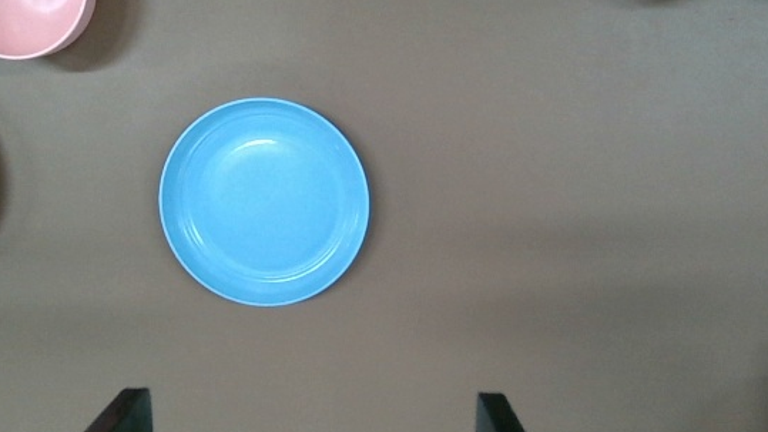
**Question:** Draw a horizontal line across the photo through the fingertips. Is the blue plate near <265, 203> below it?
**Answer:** No.

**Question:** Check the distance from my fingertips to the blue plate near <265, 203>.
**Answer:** It measures 15 inches.

